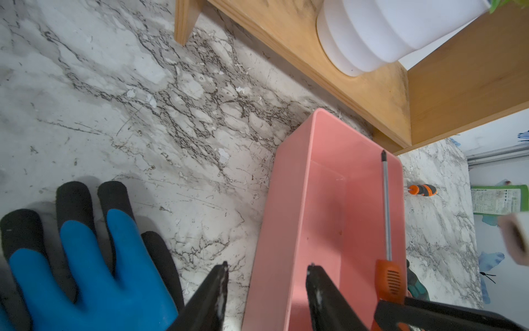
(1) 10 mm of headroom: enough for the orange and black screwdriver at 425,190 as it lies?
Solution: No
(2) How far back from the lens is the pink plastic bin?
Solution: ~264 mm
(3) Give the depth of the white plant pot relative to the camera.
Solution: ~186 mm
